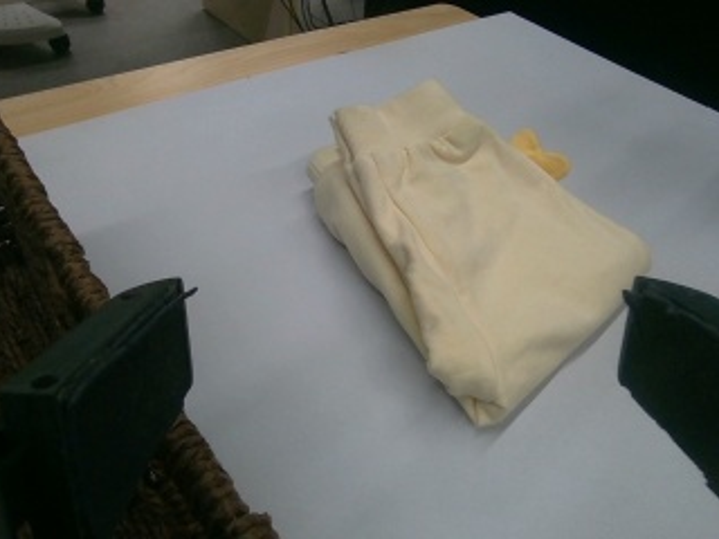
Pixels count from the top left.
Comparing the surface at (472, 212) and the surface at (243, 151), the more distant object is the surface at (243, 151).
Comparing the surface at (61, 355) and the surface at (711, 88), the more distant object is the surface at (711, 88).
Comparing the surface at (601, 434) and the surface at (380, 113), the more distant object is the surface at (380, 113).
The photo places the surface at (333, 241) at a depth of 311 mm.
